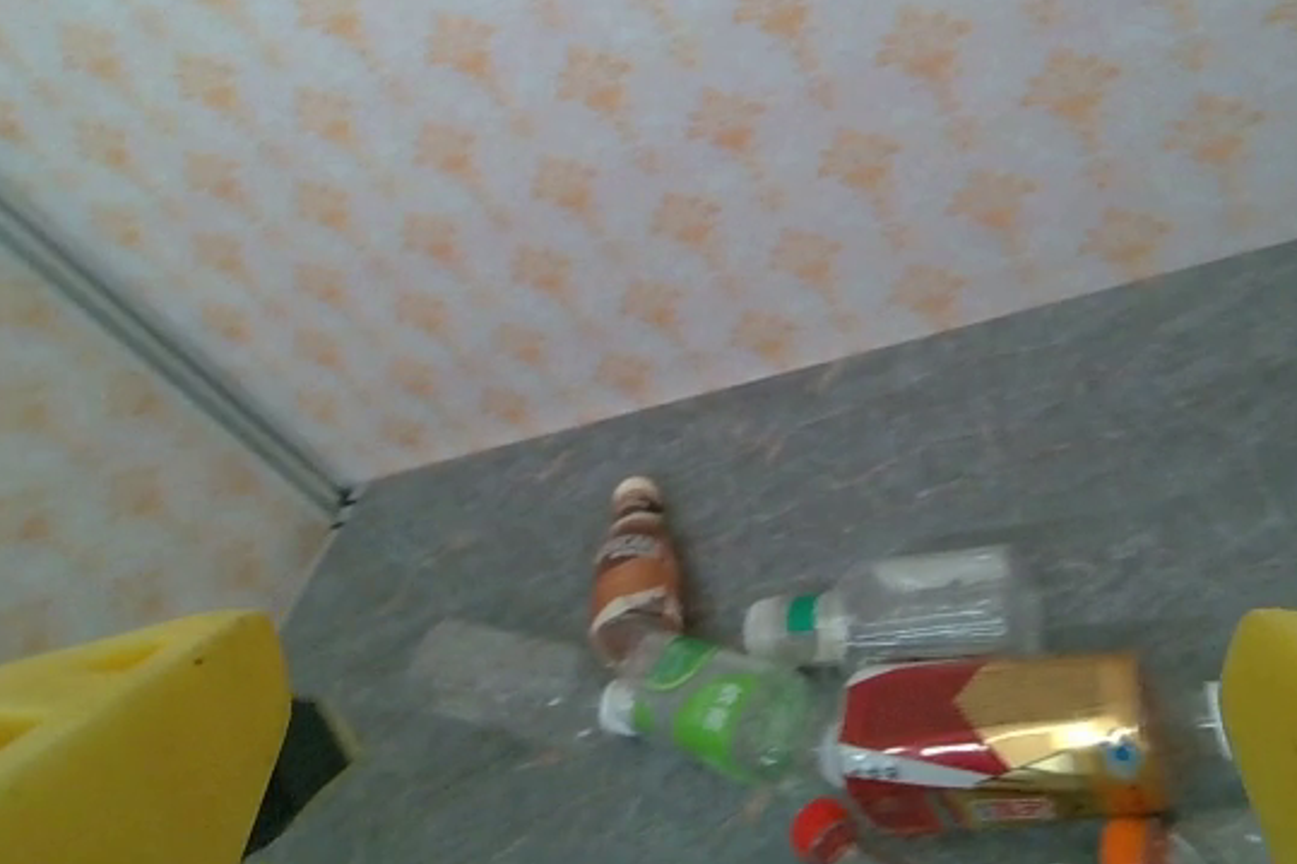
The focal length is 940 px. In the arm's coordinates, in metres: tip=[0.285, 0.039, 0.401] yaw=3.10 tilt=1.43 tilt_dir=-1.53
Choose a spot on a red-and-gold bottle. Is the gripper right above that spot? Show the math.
Red-and-gold bottle: pixel (1007, 742)
Where the gripper would land: below the image
Offset right in the image ~ -0.051 m
Offset up in the image ~ 0.165 m
Image right, in the arm's axes = (cos(yaw), sin(yaw)) = (cos(3.10), sin(3.10)) = (-0.999, 0.042)
Image up, in the arm's axes = (-sin(yaw), cos(yaw)) = (-0.042, -0.999)
Move = offset right * image right + offset up * image up = -0.051 * (-0.999, 0.042) + 0.165 * (-0.042, -0.999) = (0.044, -0.167) m
Goal = tip + move = (0.285, 0.039) + (0.044, -0.167) = (0.329, -0.128) m
Length of the move = sqrt(0.044**2 + (-0.167)**2) = 0.173 m
Lined up (within 0.02 m)? 0.173 >= 0.02, so no
